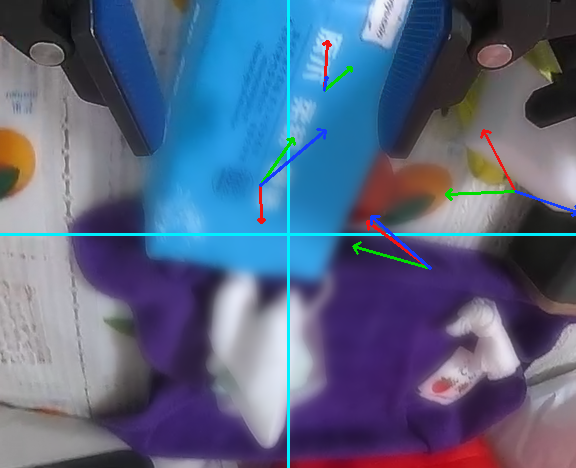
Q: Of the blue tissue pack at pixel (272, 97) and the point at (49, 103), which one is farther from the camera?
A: the point at (49, 103)
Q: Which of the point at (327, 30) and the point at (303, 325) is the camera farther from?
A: the point at (303, 325)
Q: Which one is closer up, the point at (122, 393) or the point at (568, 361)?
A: the point at (122, 393)
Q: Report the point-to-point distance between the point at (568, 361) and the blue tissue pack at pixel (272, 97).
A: around 50cm
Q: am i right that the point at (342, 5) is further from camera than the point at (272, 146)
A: no
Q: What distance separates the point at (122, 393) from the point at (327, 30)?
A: around 30cm
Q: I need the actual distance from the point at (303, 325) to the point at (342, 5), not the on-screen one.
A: around 22cm
